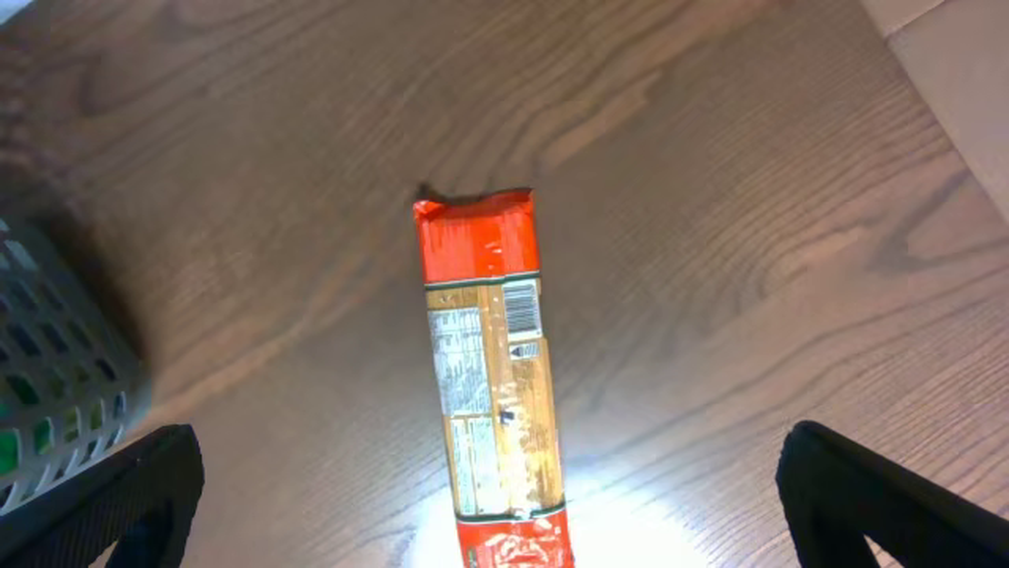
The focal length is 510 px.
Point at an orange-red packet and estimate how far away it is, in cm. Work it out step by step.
Pixel: (489, 377)
Edges: (439, 387), (551, 374)
Size in pixels = sqrt((551 - 439)^2 + (387 - 374)^2) = 113 px
True size ≈ 8.6 cm
Distance from the camera = focal length * true size / size in pixels = 510 * 8.6 / 113 = 38.8 cm
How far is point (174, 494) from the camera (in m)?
0.087
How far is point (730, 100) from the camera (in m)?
0.401
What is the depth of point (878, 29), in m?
0.393
